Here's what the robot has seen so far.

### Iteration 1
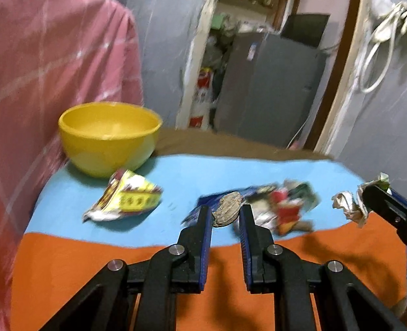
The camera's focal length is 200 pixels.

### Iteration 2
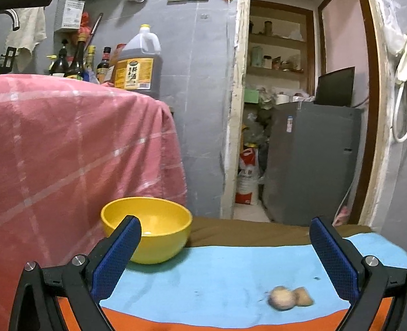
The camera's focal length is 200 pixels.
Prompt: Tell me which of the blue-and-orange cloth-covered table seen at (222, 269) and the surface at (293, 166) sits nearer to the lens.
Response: The blue-and-orange cloth-covered table seen at (222, 269).

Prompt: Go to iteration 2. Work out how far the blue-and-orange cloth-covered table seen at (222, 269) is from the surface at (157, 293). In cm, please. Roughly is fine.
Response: Roughly 10 cm.

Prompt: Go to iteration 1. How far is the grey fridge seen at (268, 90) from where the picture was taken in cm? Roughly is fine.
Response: Roughly 108 cm.

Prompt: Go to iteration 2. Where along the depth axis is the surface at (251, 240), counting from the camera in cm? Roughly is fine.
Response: Roughly 32 cm.

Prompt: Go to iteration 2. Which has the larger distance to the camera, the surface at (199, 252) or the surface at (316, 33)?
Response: The surface at (316, 33).

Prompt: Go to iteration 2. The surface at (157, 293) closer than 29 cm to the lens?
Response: Yep.

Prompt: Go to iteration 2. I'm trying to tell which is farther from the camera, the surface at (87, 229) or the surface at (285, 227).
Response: The surface at (285, 227).

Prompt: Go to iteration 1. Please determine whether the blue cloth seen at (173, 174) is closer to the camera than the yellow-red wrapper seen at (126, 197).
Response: Nope.

